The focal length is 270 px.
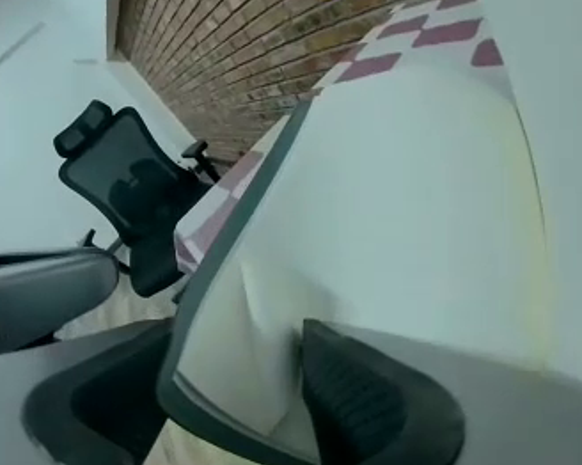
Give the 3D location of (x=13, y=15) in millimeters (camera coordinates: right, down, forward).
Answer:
(-2332, -1815, 1039)

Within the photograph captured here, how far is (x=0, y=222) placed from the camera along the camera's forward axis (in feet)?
5.238

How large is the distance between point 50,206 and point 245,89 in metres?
2.202

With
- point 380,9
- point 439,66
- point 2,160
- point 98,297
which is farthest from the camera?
point 2,160

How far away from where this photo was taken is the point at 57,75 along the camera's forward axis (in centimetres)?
151.0

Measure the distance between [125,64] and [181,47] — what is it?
4.155ft

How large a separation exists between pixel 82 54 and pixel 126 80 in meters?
0.497

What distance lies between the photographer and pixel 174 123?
221.9 centimetres

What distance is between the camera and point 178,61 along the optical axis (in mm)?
1231

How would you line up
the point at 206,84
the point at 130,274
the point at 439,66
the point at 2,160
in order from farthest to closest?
the point at 2,160
the point at 206,84
the point at 130,274
the point at 439,66

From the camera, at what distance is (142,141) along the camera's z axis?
3.723ft

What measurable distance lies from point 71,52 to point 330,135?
2.725 m

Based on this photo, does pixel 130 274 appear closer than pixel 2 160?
Yes

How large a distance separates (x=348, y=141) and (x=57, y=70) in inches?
107.88

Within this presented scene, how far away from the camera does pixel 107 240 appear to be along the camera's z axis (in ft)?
7.481

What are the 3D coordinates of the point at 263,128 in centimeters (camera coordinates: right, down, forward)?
(-13.1, -53.3, 130.5)

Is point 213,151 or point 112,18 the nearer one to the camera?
point 112,18

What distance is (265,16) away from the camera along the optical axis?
0.654 meters

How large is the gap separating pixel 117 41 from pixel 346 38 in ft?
6.824

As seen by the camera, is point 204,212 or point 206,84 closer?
point 204,212

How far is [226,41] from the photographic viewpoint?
859 mm

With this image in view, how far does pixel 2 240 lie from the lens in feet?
5.400

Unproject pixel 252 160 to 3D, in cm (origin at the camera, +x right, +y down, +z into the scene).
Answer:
(-4.4, -8.6, 31.0)
